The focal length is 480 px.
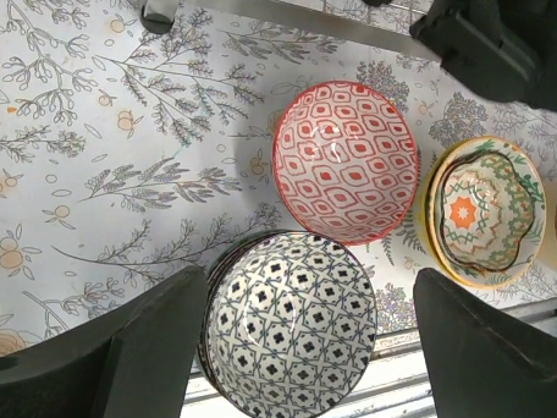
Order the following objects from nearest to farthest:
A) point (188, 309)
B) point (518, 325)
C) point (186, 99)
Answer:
point (518, 325) < point (188, 309) < point (186, 99)

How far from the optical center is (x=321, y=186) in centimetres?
37.9

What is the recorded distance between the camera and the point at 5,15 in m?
0.322

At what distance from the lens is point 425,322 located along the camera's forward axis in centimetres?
13.4

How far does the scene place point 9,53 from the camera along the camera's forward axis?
1.053ft

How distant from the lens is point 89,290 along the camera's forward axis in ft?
1.075

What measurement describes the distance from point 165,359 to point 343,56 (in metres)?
0.345

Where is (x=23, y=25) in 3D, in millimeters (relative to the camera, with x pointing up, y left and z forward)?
(120, 165, 325)

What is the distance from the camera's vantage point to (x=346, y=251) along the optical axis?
0.298m

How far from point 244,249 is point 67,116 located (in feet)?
0.513

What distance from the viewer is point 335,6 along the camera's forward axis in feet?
1.328

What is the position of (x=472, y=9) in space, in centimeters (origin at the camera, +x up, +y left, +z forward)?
(8.3, -8.0, 19.2)

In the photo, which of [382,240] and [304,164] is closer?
[304,164]

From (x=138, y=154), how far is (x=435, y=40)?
0.713 feet

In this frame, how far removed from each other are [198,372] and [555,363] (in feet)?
1.011

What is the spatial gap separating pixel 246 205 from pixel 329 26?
0.166 metres

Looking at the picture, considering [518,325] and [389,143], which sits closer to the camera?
[518,325]

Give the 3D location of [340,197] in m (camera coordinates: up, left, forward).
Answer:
(0.009, -0.050, 0.380)

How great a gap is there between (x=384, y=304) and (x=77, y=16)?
31.8 centimetres

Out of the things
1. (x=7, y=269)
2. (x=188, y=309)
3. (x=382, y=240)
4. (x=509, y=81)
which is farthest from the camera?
(x=382, y=240)

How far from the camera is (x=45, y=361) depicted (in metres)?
0.080

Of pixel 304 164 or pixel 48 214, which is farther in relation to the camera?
pixel 304 164

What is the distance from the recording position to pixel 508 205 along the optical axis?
399 mm
